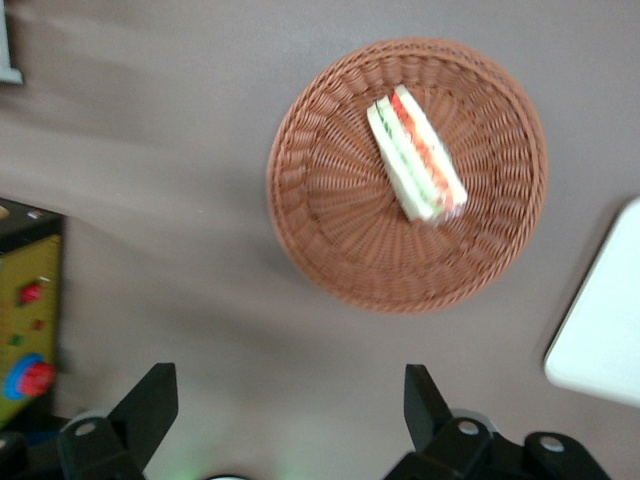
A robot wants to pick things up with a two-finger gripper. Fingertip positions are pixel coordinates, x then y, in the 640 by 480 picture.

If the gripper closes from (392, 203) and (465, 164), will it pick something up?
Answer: Yes

